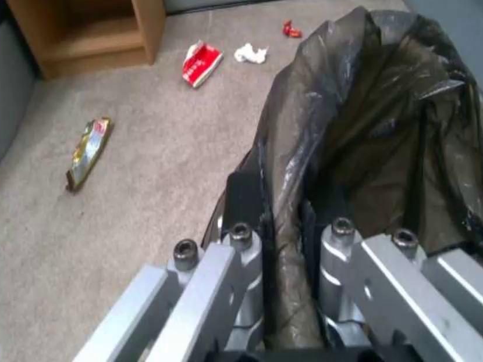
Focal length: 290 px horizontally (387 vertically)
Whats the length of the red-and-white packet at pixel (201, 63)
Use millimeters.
149
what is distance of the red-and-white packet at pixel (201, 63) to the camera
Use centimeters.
94.9
